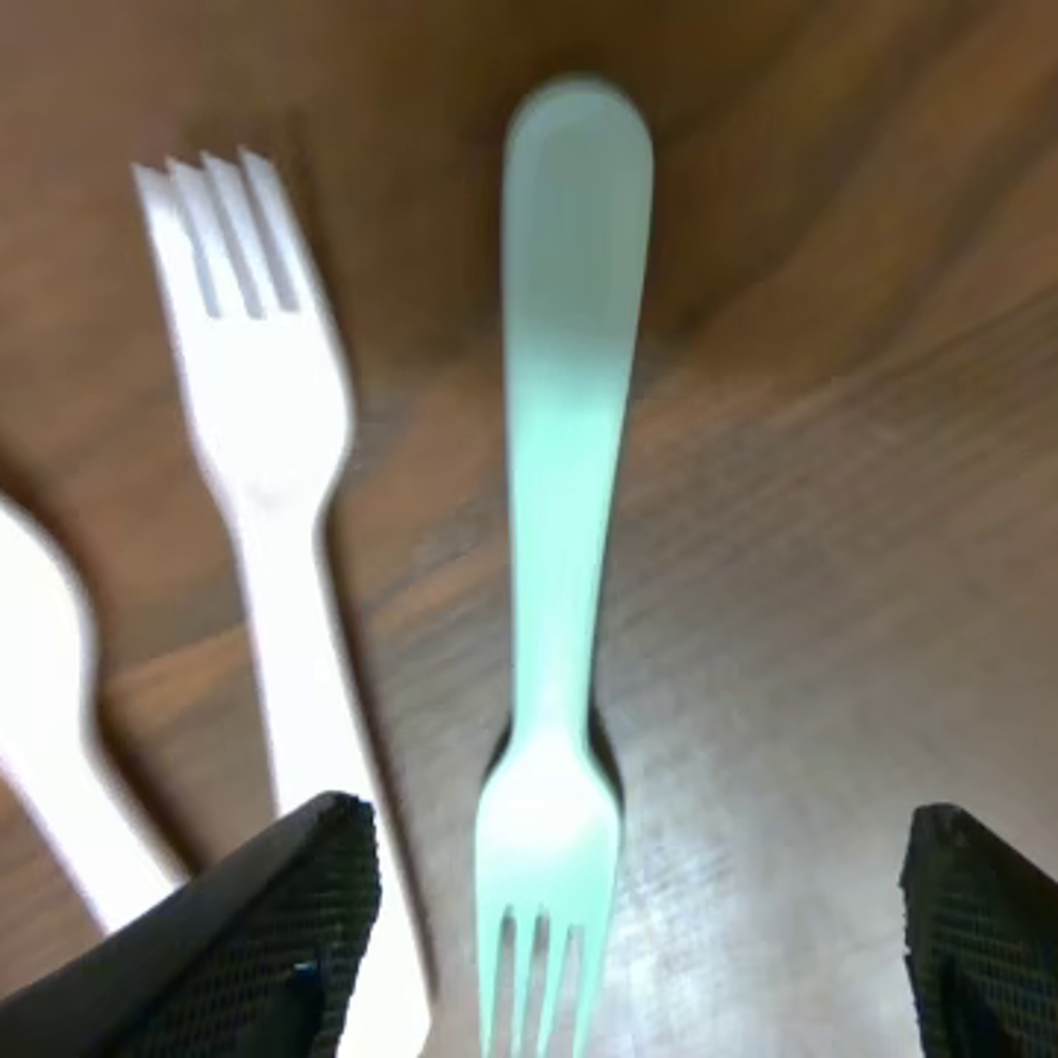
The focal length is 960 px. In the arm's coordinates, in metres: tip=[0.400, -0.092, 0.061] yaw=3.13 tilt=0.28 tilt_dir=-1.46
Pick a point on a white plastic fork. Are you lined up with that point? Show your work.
White plastic fork: at (242, 292)
Spot straight below the gripper: (651, 664)
Offset right in the picture ≈ -0.066 m
Offset up in the picture ≈ 0.062 m
Picture right, in the arm's axes = (cos(yaw), sin(yaw)) = (cos(3.13), sin(3.13)) = (-1.000, 0.012)
Picture up, in the arm's axes = (-sin(yaw), cos(yaw)) = (-0.012, -1.000)
Move = offset right · picture right + offset up · picture up = -0.066 · (-1.000, 0.012) + 0.062 · (-0.012, -1.000) = (0.065, -0.063) m
Goal = tip + move = (0.400, -0.092) + (0.065, -0.063) = (0.465, -0.155) m
Length of the move = √(0.065² + (-0.063)²) = 0.091 m
Lined up (within 0.02 m)? 0.091 ≥ 0.02, so no
